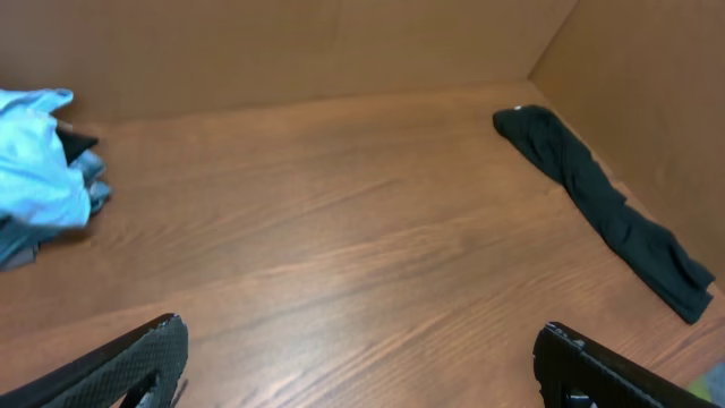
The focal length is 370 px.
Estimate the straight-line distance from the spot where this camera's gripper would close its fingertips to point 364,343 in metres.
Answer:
0.497

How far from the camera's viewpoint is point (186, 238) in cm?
58.4

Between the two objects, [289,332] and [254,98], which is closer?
[289,332]

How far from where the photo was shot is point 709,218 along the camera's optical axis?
0.788 metres

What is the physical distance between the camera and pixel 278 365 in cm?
51.4

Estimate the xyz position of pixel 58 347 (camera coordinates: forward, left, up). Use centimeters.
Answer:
(46.5, 38.9, -18.2)

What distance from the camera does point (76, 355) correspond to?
0.464 m

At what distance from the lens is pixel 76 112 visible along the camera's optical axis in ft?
2.078

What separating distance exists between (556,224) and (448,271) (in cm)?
30.6

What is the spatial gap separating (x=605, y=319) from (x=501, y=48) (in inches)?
26.82

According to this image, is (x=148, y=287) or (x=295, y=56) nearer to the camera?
(x=148, y=287)

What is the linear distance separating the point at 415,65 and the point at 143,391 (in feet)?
2.937

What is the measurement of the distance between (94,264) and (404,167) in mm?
568

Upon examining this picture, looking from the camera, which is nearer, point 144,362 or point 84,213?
point 144,362

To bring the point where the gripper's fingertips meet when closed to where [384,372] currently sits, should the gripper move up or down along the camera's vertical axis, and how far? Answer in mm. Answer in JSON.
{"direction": "down", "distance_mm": 214}

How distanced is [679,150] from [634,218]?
0.172 m

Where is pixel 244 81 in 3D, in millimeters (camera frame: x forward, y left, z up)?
(719, 234, 243)

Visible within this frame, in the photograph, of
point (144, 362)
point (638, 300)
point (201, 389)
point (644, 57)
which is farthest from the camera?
point (644, 57)

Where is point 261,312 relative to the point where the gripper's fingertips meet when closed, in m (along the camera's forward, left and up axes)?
(0.453, 0.152, -0.127)

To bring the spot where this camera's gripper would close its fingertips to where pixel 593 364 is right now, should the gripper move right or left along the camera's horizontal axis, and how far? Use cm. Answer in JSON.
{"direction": "right", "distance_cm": 4.7}

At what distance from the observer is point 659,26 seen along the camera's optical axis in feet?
2.586

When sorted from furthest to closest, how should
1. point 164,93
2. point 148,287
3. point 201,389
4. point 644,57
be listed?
point 644,57 → point 164,93 → point 148,287 → point 201,389

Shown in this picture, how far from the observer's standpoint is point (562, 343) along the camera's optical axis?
0.274ft

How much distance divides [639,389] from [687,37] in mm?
1005

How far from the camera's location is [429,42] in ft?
2.736

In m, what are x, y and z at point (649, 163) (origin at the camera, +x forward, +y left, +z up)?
(0.868, -0.683, 0.098)

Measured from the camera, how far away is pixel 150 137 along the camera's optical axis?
0.673 metres
